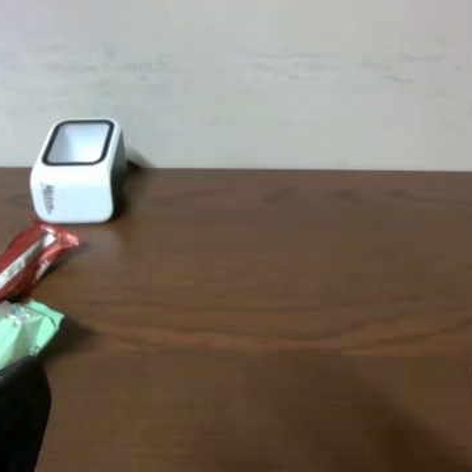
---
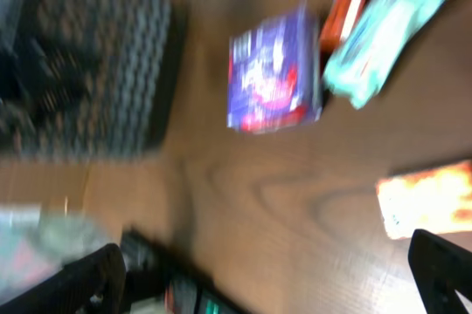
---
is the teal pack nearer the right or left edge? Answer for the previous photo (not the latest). Left
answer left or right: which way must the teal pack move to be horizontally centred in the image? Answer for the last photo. Left
